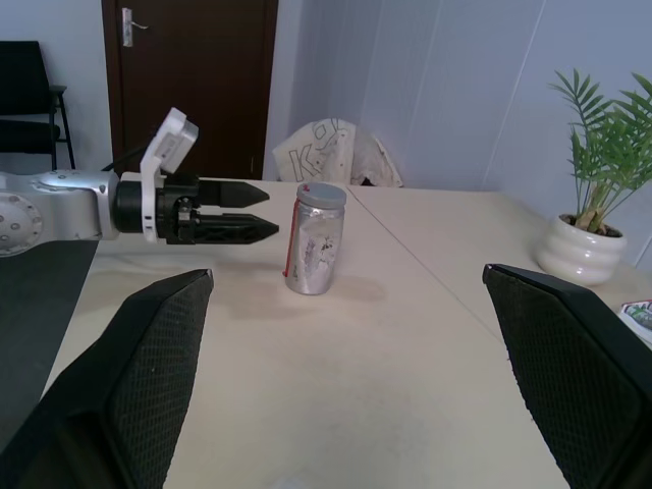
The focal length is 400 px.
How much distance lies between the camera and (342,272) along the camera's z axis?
485 millimetres

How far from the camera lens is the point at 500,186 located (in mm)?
926

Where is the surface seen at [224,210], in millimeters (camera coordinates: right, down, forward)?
(-122, -41, 522)

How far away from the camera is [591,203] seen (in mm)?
557

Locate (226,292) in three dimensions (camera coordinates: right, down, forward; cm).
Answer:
(-9.3, 5.1, 40.9)

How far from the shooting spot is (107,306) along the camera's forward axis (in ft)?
1.182

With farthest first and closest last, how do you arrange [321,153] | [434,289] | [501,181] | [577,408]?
[321,153]
[501,181]
[434,289]
[577,408]

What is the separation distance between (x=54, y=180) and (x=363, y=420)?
0.310m

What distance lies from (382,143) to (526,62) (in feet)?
2.061

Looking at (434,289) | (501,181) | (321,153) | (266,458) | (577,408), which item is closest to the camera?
(577,408)

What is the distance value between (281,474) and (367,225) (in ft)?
1.401

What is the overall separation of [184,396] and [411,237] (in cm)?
55.8

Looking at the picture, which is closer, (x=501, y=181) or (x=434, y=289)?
(x=434, y=289)

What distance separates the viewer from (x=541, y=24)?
81.0cm

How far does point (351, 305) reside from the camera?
427 mm

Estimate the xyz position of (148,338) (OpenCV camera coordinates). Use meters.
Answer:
(-0.029, 0.016, 0.068)

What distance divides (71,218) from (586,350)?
0.364 metres

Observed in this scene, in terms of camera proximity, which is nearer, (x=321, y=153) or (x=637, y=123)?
(x=637, y=123)

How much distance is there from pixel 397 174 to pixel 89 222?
3.634 ft

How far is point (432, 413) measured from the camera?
0.311 metres

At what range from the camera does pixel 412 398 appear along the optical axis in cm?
32.1

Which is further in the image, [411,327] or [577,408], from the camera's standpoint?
[411,327]

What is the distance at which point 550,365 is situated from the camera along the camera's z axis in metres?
0.076
